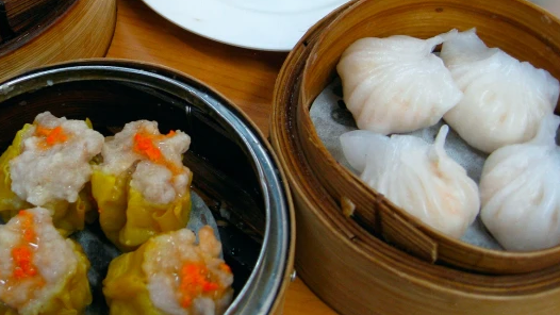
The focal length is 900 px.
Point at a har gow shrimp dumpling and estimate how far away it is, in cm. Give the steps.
Location: (416, 178)
Edges: (345, 133), (476, 215)
Size in pixels = sqrt((476 - 345)^2 + (215 - 133)^2) = 155 px
True size: about 6.2 cm
Distance = focal length * true size / size in pixels = 900 * 6.2 / 155 = 36.0 cm
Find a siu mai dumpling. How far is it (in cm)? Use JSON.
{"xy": [30, 285], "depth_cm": 33.6}
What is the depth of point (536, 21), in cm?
38.9
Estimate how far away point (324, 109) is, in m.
0.407
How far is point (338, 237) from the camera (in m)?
0.335
